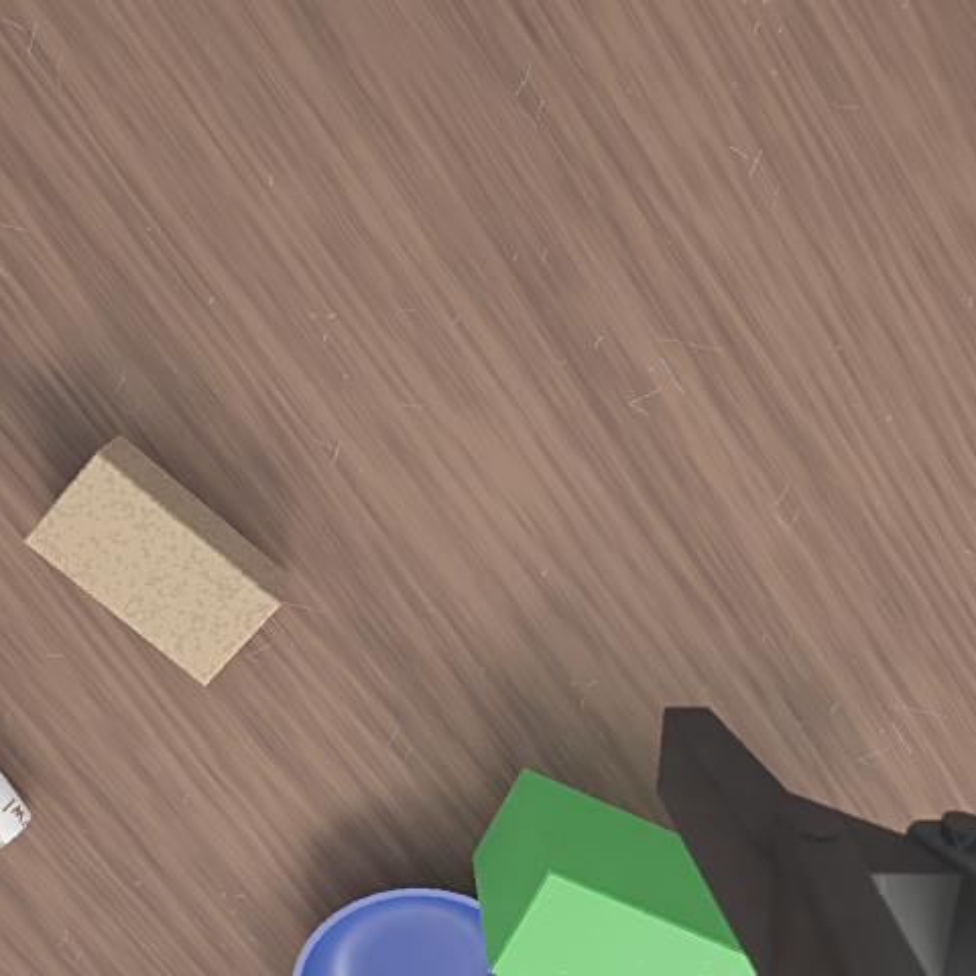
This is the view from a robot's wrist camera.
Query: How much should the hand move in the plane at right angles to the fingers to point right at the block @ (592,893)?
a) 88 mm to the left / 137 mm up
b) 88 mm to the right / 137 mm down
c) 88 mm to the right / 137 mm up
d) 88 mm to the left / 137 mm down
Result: b)
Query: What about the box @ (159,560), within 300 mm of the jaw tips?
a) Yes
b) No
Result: a)
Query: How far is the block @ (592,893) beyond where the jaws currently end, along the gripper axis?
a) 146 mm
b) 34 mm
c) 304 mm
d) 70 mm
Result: a)
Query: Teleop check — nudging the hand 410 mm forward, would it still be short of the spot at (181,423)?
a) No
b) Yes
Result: a)
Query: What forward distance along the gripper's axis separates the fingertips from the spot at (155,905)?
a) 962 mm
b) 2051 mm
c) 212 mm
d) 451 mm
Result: c)
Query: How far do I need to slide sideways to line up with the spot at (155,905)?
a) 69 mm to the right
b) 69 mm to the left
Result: b)
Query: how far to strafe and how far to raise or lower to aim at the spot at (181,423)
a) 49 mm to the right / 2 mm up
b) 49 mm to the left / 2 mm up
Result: b)
